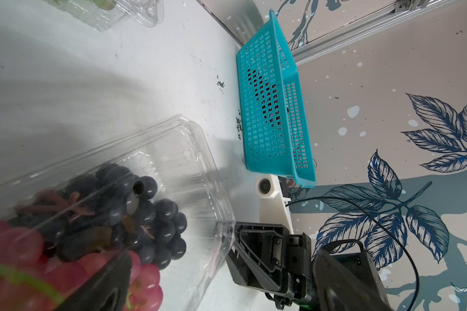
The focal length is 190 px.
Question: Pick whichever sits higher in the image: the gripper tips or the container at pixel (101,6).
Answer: The container at pixel (101,6).

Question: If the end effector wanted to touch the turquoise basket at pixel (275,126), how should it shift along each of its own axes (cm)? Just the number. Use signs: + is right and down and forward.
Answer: [10, 3, 28]

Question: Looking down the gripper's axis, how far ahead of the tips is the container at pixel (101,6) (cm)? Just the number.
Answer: 13

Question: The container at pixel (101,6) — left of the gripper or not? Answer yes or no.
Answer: Yes.

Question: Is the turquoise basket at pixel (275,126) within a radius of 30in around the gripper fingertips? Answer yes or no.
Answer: Yes.

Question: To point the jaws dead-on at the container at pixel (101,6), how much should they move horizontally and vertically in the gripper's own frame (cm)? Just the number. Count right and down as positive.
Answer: [-10, -12]

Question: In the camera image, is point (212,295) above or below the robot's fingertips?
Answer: Below.

